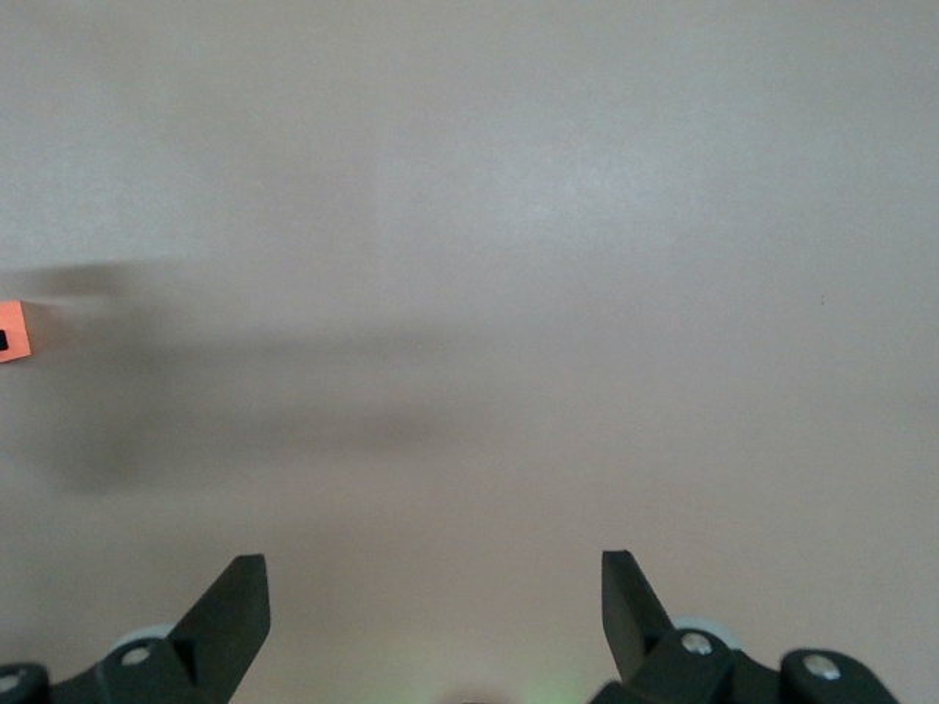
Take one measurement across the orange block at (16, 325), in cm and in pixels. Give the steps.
True size ≈ 6.3 cm
Opposite edges: (16, 301), (16, 360)
Apparent size = 360 - 301 = 59 px
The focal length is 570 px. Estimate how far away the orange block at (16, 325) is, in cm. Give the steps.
Depth = focal length * true size / apparent size = 570 * 6.3 / 59 = 60.9 cm
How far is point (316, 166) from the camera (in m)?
0.58
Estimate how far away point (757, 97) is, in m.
0.56
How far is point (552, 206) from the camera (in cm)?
57.9
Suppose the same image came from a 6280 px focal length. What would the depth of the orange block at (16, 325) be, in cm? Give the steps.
Depth = focal length * true size / apparent size = 6280 * 6.3 / 59 = 670.6 cm
